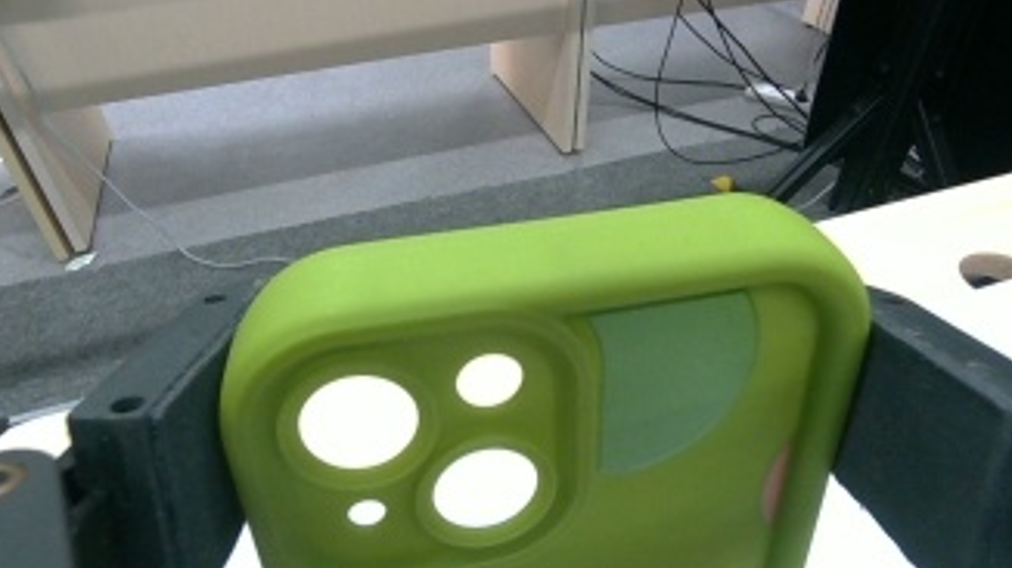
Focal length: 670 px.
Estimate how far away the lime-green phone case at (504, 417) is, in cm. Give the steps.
Physical size ≈ 7.2 cm
Edge pixels: (221, 417), (842, 417)
Size in pixels = 842 - 221 = 621 px
Depth = focal length × physical size / size in pixels = 670 × 7.2 / 621 = 7.8 cm
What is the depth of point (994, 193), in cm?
45.0
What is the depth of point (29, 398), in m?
1.19
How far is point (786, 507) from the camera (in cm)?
8.6
